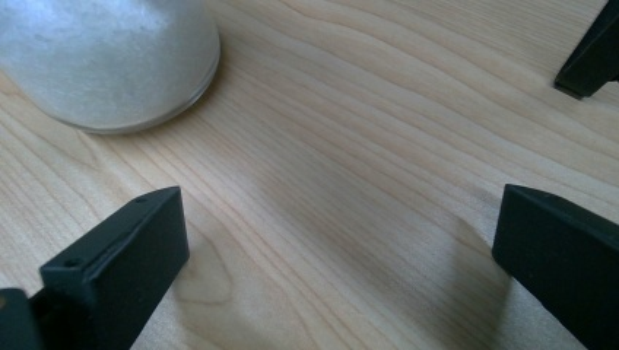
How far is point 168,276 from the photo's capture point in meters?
0.080

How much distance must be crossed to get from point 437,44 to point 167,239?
0.491 ft

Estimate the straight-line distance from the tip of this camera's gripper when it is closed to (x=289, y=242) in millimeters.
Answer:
24

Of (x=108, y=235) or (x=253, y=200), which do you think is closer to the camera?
(x=108, y=235)

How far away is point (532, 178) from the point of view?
0.408 ft

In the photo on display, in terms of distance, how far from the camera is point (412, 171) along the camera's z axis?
12.6 centimetres

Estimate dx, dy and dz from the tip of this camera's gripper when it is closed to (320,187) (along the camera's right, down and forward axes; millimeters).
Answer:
(-4, -2, 11)

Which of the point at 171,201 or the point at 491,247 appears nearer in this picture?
the point at 171,201

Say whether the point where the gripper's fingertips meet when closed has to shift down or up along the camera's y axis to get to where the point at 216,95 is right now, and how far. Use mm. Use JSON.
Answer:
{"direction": "up", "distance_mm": 42}

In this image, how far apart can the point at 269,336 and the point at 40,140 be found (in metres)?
0.123

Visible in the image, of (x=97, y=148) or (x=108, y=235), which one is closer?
(x=108, y=235)

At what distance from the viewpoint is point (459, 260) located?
110mm

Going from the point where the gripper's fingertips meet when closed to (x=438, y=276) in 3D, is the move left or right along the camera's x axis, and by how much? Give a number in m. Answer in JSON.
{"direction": "right", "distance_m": 0.036}

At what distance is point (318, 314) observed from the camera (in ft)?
0.338

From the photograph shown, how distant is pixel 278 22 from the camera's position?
16.4 cm

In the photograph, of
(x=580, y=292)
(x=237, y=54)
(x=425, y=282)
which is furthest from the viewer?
(x=237, y=54)

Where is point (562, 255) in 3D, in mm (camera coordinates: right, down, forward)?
(54, 17, 67)

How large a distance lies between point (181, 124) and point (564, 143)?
161mm

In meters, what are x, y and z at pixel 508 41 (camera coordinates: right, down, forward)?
(0.100, -0.067, 0.158)

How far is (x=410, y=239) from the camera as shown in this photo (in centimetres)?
11.4

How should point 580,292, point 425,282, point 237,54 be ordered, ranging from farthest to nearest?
point 237,54 → point 425,282 → point 580,292

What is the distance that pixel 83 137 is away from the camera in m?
0.132

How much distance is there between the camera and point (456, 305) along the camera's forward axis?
0.341 feet

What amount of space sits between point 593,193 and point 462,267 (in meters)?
0.063

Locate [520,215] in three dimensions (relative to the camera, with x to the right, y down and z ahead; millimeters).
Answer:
(53, 10, 79)

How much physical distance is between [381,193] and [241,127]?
0.210ft

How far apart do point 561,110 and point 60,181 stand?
0.211 m
